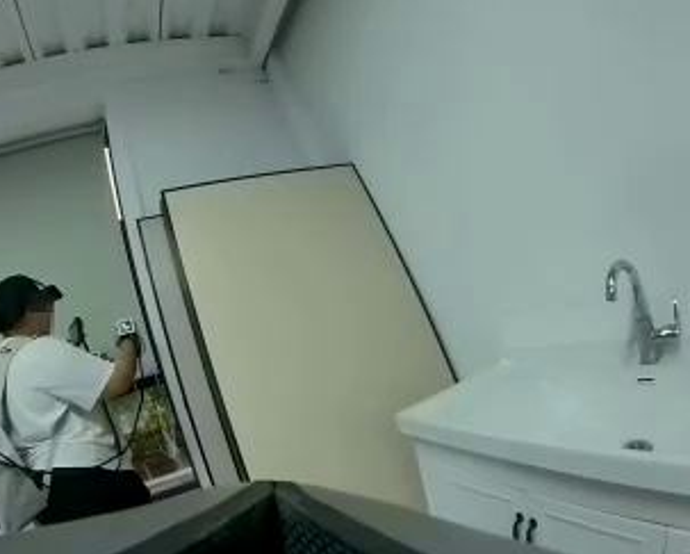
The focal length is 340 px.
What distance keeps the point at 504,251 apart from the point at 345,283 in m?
0.59

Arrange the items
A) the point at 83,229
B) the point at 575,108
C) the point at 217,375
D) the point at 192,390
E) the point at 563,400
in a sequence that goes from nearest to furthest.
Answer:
the point at 563,400
the point at 575,108
the point at 217,375
the point at 192,390
the point at 83,229

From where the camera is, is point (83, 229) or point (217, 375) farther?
point (83, 229)

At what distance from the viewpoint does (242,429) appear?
3.269 feet

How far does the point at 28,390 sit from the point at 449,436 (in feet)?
4.11

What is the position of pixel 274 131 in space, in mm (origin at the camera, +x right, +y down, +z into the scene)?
(-395, -869, 1958)

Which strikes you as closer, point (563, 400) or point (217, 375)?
point (563, 400)

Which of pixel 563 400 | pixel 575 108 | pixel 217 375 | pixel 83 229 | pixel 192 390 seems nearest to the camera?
pixel 563 400

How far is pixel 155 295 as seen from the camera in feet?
4.47

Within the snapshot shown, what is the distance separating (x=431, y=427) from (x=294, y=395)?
491 mm

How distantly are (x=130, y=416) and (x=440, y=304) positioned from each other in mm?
1661

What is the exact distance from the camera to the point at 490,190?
3.636ft

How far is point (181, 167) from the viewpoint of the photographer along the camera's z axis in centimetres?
166.6

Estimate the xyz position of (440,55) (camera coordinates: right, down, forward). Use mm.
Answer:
(347, -761, 1115)

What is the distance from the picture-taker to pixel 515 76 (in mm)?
930

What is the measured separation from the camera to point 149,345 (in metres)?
1.63

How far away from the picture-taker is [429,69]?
1.17 meters

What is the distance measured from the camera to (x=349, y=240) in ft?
4.78

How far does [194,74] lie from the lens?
1839 millimetres

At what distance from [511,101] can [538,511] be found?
1055mm

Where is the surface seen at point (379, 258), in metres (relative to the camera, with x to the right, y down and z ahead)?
(0.145, -0.078, 1.478)

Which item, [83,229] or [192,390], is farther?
[83,229]

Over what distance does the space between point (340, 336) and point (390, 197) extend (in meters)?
0.66
